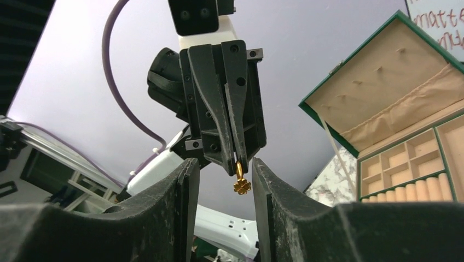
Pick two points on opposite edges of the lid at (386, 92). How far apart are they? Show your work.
Actual size: about 16.6 cm
Opposite edges: (352, 54), (415, 123)
Size in pixels = sqrt((415 - 352)^2 + (123 - 54)^2) = 93 px
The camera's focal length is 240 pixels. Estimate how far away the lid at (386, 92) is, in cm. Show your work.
Depth = focal length * actual size / size in pixels = 240 * 16.6 / 93 = 42.8 cm
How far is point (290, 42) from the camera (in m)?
0.67
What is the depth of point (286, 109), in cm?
71.7
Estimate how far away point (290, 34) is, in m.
0.66
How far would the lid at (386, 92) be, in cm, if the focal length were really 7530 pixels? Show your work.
Depth = focal length * actual size / size in pixels = 7530 * 16.6 / 93 = 1344.1 cm
